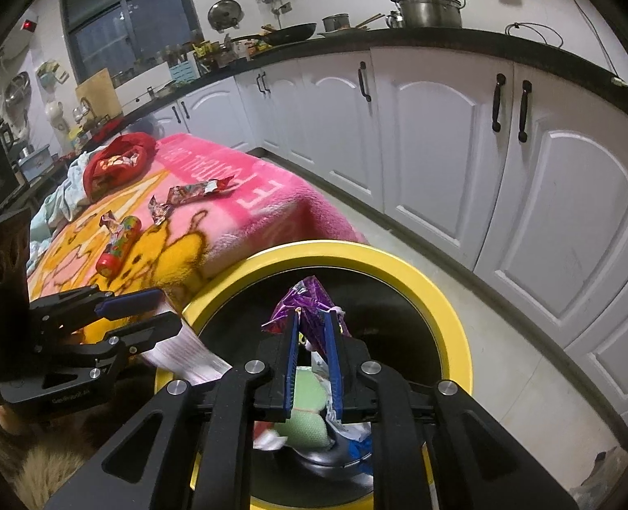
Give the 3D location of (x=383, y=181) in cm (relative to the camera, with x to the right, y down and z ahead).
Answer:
(23.8, -25.1, 81.0)

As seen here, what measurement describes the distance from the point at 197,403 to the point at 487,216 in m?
0.659

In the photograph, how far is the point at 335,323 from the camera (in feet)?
0.358

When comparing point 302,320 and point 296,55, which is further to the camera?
point 296,55

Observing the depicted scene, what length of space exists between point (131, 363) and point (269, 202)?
23.6 centimetres

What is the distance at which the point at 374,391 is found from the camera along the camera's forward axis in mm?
72

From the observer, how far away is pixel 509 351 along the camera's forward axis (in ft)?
1.734

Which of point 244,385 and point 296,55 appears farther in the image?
point 296,55

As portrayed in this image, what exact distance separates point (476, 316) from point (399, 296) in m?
0.612

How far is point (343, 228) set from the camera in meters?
0.324

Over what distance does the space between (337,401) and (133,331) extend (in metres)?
0.131

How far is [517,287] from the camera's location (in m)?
0.503

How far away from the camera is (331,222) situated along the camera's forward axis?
312mm

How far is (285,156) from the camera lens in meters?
1.408

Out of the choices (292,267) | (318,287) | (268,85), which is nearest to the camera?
(318,287)

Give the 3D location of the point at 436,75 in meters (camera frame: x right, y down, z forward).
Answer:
(0.271, -0.397, 0.403)

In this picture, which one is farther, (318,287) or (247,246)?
(247,246)

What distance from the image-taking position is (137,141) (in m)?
0.484

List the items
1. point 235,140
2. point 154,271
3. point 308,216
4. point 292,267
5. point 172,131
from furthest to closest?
point 235,140
point 172,131
point 308,216
point 292,267
point 154,271

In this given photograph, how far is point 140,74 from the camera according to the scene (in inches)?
49.58

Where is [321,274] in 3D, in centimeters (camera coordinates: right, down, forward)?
(0.8, 2.1, 27.0)

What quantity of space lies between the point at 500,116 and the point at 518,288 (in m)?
0.434

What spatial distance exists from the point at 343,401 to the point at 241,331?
0.792ft
